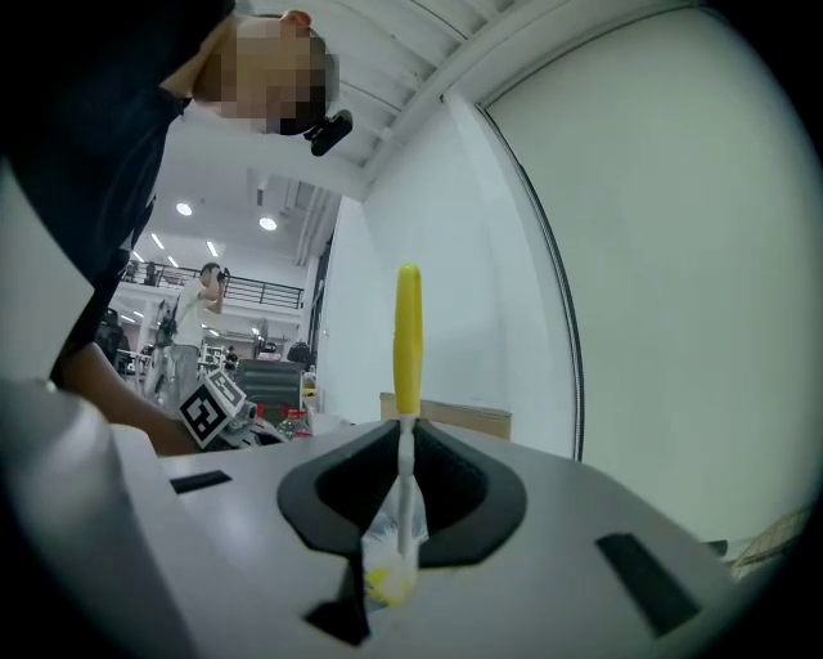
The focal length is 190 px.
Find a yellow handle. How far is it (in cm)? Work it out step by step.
Location: (408, 341)
Edges: (407, 264), (407, 415)
Size in the image = 415 - 264 = 151 px
Physical size ≈ 8.8 cm
Depth = focal length * physical size / size in the image = 190 * 8.8 / 151 = 11.1 cm
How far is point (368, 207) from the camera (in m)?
1.503
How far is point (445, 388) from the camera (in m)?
0.569
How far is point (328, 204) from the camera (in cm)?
387.9
